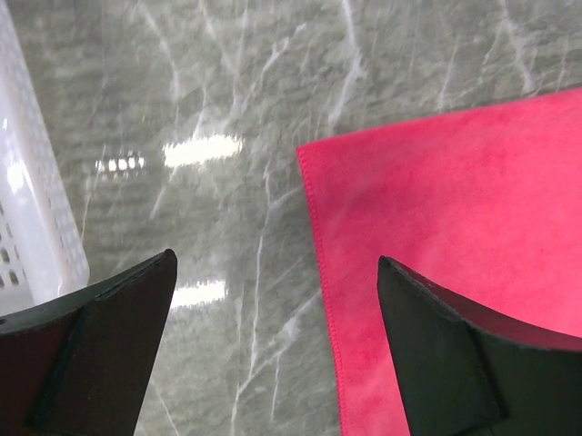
Along the gripper's forward direction, how far do the fingertips have left to the towel at (455, 200), in millimetres? A rough figure will do. Say it as you would aloud.
Ninety-nine millimetres.

What lateral offset do the fingertips have to make up to be aligned with the towel at (455, 200), in millimetres? A rough figure will do. Say it as you would aloud.
One hundred twenty-seven millimetres right.

